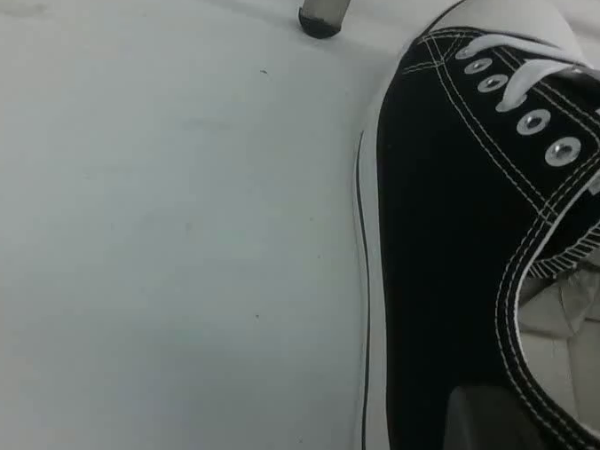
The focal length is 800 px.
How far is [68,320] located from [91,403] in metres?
0.028

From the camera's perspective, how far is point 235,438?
21.8 cm

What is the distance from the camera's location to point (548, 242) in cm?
22.1

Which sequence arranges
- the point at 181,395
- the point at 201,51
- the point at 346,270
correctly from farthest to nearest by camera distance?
the point at 201,51 → the point at 346,270 → the point at 181,395

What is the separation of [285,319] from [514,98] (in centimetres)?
9.9

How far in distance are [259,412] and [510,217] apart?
89 millimetres

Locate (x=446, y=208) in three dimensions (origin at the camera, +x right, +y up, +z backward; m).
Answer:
(0.044, 0.005, -0.245)

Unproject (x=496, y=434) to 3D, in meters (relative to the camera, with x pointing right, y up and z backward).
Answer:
(0.025, -0.026, -0.101)

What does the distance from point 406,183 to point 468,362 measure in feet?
0.264

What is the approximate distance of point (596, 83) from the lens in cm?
24.3

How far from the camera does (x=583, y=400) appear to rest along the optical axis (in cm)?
25.3

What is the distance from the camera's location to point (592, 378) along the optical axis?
252 mm

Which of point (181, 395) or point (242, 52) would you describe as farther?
point (242, 52)

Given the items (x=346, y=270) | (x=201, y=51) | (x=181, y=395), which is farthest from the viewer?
(x=201, y=51)

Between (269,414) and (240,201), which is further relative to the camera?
(240,201)

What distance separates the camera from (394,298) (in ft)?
0.787

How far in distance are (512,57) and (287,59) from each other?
11.6cm

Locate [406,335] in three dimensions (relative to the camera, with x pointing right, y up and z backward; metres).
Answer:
(0.030, -0.031, -0.226)

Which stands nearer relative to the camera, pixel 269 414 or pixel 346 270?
pixel 269 414

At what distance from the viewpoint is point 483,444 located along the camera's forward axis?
0.099 m

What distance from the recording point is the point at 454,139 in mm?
261

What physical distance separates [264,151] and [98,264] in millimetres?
90

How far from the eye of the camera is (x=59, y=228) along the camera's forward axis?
0.825ft
